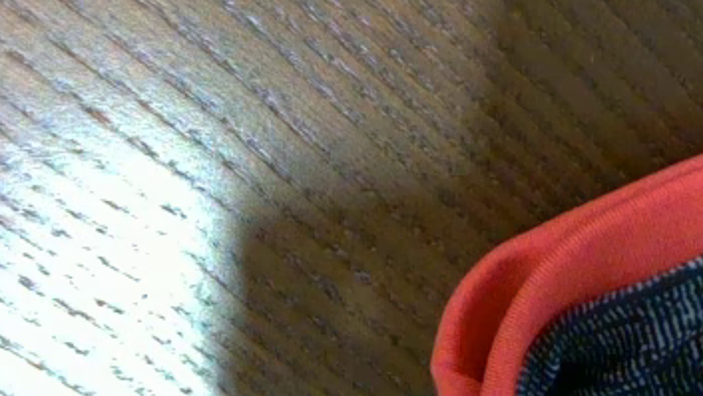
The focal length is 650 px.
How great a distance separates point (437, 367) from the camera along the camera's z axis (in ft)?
0.267

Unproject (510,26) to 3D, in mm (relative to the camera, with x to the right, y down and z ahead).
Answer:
(21, -23, 84)

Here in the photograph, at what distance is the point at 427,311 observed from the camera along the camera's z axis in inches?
3.64

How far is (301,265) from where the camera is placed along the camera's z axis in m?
0.091

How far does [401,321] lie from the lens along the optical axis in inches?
3.65

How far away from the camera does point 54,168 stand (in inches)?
3.51

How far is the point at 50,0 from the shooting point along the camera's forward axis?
0.085m

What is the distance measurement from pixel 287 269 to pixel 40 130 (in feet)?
0.114

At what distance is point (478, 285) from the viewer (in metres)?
0.083

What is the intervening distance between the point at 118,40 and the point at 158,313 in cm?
3.6

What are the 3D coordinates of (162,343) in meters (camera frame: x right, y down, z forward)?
(-0.025, 0.020, 0.094)

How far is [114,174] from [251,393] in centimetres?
3.5

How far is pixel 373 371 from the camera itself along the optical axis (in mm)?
94

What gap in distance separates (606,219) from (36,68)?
7.3 centimetres

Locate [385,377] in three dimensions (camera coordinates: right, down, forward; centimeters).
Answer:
(0.5, 2.6, 9.5)

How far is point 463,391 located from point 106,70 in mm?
59

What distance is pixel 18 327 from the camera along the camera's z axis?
0.094 m
